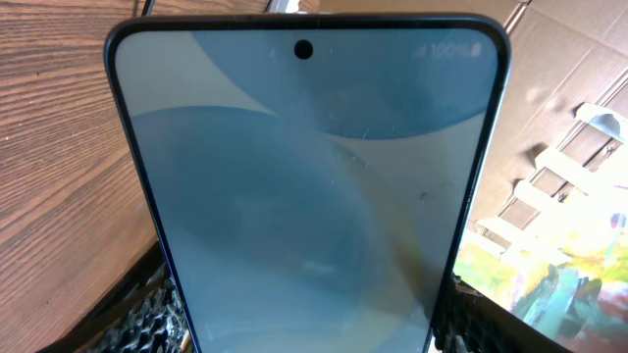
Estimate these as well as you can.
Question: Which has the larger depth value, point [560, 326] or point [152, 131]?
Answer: point [560, 326]

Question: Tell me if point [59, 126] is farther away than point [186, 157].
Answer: Yes.

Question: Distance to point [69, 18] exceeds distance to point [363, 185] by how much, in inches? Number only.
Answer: 3.6

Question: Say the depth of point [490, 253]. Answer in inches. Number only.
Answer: 42.0

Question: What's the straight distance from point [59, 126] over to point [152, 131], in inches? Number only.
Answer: 6.8

